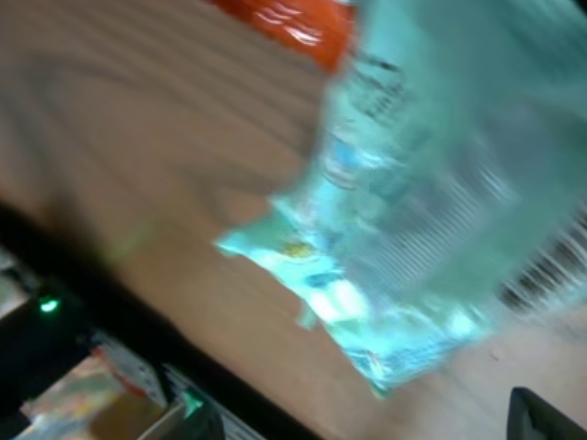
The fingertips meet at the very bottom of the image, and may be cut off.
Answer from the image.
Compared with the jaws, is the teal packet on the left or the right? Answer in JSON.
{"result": "right"}
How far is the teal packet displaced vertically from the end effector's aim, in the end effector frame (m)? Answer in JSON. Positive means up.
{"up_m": 0.048}
